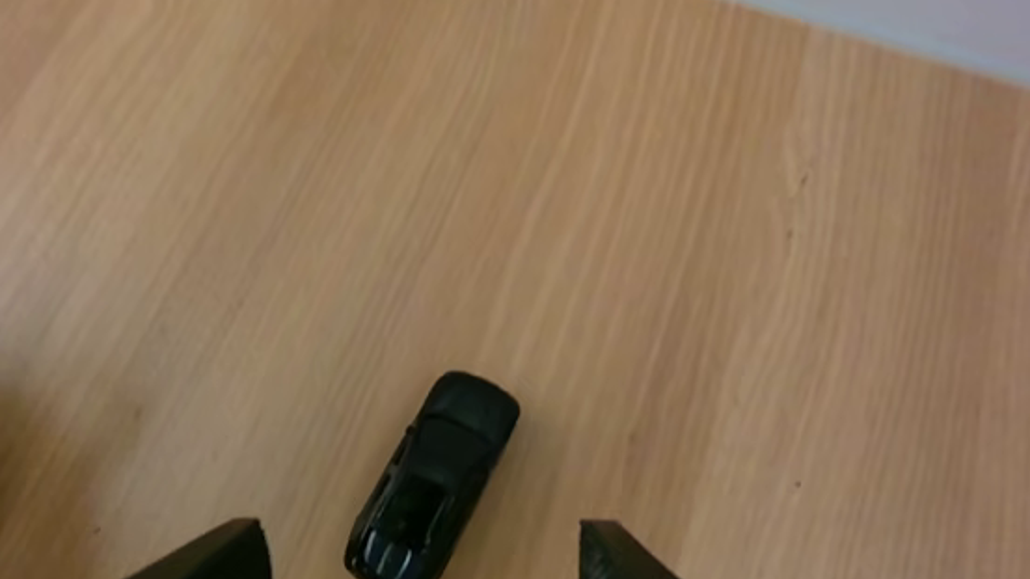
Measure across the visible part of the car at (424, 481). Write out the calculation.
Real span ≈ 2.7 cm
Opposite edges: (388, 464), (473, 506)
Span in the image = √((473 − 388)² + (506 − 464)²) = 95 px
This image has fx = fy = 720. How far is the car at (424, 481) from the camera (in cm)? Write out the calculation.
Depth = focal length × real span / span in the image = 720 × 2.7 / 95 = 20.5 cm
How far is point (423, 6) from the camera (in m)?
0.278
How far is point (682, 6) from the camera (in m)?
0.282
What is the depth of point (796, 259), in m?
0.247
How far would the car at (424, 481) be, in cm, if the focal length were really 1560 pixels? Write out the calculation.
Depth = focal length × real span / span in the image = 1560 × 2.7 / 95 = 44.3 cm
